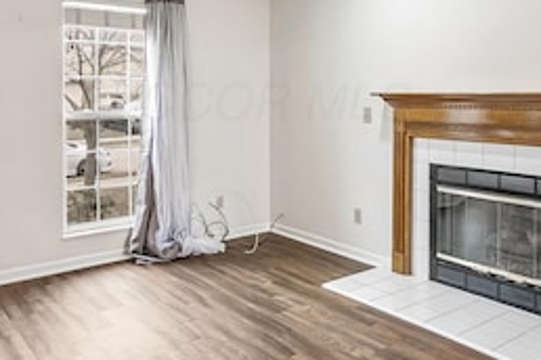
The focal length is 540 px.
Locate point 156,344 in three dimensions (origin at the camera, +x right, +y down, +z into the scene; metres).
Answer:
(-0.63, 0.88, 3.18)

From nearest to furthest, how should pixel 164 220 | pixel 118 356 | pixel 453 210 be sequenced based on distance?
pixel 118 356, pixel 453 210, pixel 164 220

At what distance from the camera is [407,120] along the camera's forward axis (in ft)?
13.2

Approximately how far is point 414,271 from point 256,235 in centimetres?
173

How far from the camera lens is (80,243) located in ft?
14.6

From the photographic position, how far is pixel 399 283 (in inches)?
159

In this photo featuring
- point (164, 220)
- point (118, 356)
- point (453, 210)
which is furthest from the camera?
point (164, 220)

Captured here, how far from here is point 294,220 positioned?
5.29m

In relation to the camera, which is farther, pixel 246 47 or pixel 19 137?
pixel 246 47

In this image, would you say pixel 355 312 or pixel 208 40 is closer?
pixel 355 312

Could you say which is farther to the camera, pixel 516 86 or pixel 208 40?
pixel 208 40

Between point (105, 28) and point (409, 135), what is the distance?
262 centimetres

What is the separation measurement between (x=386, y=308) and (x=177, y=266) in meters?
1.75

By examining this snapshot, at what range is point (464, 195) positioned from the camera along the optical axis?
3.80 metres

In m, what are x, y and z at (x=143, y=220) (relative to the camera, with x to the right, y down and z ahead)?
(-1.06, 0.31, 4.62)

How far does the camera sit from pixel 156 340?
3226mm

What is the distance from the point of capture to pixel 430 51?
386 cm

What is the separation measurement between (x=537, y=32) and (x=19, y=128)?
366cm

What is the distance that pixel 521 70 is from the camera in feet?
11.0

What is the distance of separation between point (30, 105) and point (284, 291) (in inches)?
91.9

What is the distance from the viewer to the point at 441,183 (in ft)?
12.9

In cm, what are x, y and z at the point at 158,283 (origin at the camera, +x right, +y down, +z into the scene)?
(-82, 73, 414)

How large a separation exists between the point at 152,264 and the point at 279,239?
1.28 meters
